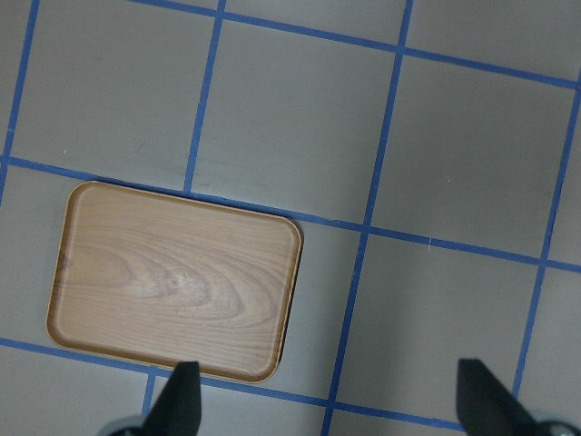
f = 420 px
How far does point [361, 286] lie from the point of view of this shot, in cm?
56.1 cm
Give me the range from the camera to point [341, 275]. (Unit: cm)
56.1 cm
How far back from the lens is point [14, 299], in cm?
55.8 cm
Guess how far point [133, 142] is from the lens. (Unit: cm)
55.6 cm
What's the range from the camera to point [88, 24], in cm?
55.3 cm
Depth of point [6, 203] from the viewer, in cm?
55.5 cm
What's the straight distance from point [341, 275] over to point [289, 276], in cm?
7.0 cm
